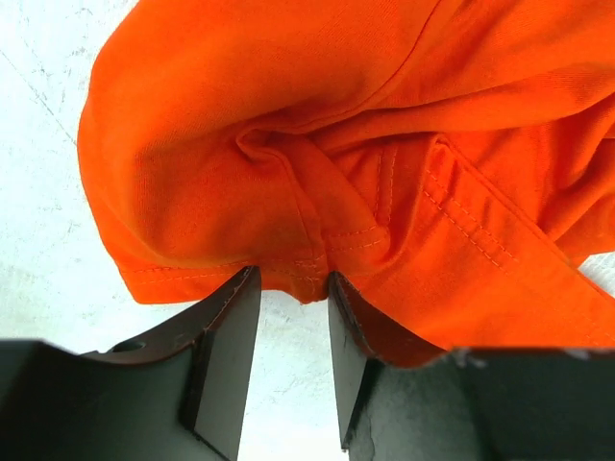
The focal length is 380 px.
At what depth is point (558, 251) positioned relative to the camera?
0.14 metres

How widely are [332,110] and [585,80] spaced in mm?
78

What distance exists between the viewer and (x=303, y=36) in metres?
0.10

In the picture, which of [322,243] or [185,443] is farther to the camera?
[322,243]

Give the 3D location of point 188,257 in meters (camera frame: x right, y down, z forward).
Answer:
(-0.043, 0.008, 0.138)

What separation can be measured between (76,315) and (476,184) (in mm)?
193

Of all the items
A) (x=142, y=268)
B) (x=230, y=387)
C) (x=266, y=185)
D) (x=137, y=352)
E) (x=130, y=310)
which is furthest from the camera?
(x=130, y=310)

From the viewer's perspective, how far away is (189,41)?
0.336ft

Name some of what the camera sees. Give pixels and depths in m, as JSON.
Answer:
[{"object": "shirt", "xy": [289, 115], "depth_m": 0.119}]

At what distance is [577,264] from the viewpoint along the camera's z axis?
15.4cm

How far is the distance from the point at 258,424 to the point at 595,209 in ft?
0.66

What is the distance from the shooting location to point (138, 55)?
108mm

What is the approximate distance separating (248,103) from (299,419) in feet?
0.61

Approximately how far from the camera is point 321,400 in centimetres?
21.5

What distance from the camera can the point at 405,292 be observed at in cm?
15.9

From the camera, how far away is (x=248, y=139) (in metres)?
0.13

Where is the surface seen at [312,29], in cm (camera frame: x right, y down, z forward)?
(0.2, -5.5, 10.0)

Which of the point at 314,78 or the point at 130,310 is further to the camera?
the point at 130,310
